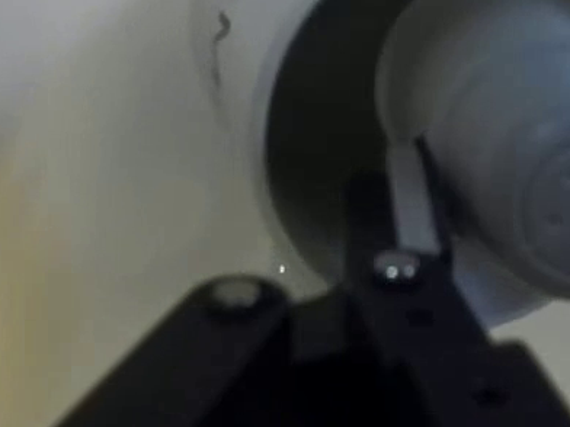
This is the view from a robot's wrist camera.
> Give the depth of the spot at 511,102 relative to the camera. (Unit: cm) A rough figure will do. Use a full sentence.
The camera is separated from the spot at 511,102 by 15 centimeters.
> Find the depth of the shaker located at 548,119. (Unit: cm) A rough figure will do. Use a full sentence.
Along the camera's viewing axis, the shaker located at 548,119 is 14 centimeters out.
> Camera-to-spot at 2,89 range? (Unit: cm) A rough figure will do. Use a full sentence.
The camera is separated from the spot at 2,89 by 27 centimeters.
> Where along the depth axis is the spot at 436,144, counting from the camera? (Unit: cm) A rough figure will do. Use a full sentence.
The distance from the camera to the spot at 436,144 is 16 centimeters.
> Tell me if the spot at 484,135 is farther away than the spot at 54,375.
No.
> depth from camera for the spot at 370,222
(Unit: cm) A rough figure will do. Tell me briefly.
The spot at 370,222 is at a depth of 15 centimeters.
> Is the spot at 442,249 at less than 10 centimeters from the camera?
No.
